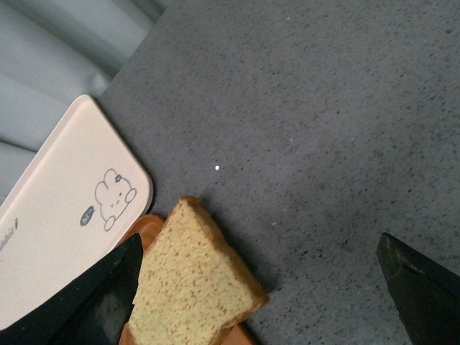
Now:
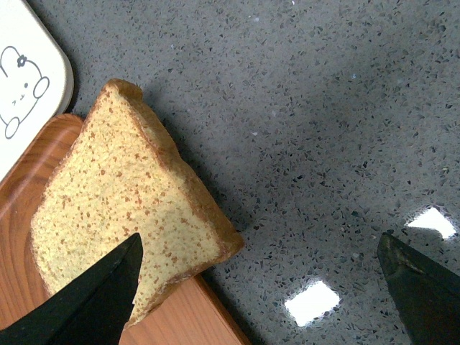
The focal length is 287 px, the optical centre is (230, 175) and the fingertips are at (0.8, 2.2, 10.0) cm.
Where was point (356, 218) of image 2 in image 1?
[344, 279]
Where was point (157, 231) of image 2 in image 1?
[213, 292]
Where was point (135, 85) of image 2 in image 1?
[196, 197]
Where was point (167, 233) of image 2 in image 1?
[220, 293]
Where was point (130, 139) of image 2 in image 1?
[195, 233]
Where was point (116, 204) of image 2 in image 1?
[186, 275]
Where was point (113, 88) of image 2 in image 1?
[184, 201]
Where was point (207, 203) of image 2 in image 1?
[244, 272]
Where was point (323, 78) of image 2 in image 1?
[313, 186]
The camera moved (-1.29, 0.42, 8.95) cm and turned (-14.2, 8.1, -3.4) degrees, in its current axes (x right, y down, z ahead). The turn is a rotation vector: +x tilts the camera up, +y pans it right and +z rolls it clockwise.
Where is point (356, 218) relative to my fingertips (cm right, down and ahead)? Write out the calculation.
Match in image 1: (344, 279)
Lens distortion: small
With the camera's turn undone = (344, 279) rotated by (14.2, -8.1, 3.4) degrees = (291, 206)
Parallax in x = 291 − 356 = -65 px
Pixels from centre = 291 − 230 = 61 px
Depth = (focal length × move right − pixels from centre × move ahead) ÷ parallax = (287 × (-1.29) − 61 × 8.95) ÷ (-65) = (-370.23 − 545.95) ÷ (-65) = -916.18 ÷ (-65) = 14.1 cm
Right of the camera = (x − centre x) × depth ÷ focal length = (356 − 230) × 14.1 ÷ 287 = 6.2 cm
Down from the camera = (y − centre y) × depth ÷ focal length = (218 − 175) × 14.1 ÷ 287 = 2.1 cm
Offset = (right, down, depth) − fingertips = (6.2, 2.1, 14.1) − (0.8, 2.2, 10.0) = (5.4, -0.1, 4.1) cm
If I closed now, would that point be between the fingertips? no
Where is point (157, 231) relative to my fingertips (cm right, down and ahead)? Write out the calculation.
Match in image 1: (213, 292)
Lens distortion: small
With the camera's turn undone = (213, 292) rotated by (14.2, -8.1, 3.4) degrees = (169, 214)
Parallax in y = 214 − 231 = -17 px
Pixels from centre = 214 − 175 = 39 px
Depth = (focal length × move down − pixels from centre × move ahead) ÷ parallax = (287 × 0.42 − 39 × 8.95) ÷ (-17) = (120.54 − 349.05) ÷ (-17) = -228.51 ÷ (-17) = 13.4 cm
Right of the camera = (x − centre x) × depth ÷ focal length = (157 − 230) × 13.4 ÷ 287 = -3.4 cm
Down from the camera = (y − centre y) × depth ÷ focal length = (231 − 175) × 13.4 ÷ 287 = 2.6 cm
Offset = (right, down, depth) − fingertips = (-3.4, 2.6, 13.4) − (0.8, 2.2, 10.0) = (-4.2, 0.4, 3.4) cm
If I closed now, would that point be between the fingertips? no
